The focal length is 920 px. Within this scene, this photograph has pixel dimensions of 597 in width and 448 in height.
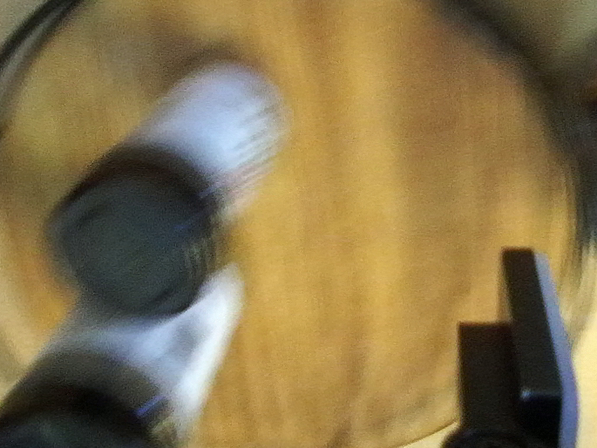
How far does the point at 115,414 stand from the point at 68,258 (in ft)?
0.167

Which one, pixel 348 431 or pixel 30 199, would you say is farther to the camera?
pixel 348 431

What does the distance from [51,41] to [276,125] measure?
86 millimetres

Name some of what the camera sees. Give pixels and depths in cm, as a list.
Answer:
- round tray (383, 255): 36.2 cm

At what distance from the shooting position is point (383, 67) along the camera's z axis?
0.326 meters

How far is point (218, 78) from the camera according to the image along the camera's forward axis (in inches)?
12.57

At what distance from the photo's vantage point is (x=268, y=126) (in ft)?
1.075

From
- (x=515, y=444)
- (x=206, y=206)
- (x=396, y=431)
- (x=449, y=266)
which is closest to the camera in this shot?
(x=515, y=444)

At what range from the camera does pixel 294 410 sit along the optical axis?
408 millimetres

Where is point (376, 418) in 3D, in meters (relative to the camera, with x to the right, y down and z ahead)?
(0.035, 0.086, 0.402)

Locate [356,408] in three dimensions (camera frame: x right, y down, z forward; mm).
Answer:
(26, 81, 401)

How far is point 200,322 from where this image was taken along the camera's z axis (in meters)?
0.315

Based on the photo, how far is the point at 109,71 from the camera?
34.5cm

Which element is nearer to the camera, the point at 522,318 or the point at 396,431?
the point at 522,318

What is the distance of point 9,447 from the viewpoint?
26.7cm

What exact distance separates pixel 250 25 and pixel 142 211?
108 millimetres

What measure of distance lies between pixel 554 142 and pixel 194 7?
0.138m

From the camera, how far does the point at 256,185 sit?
0.357 m
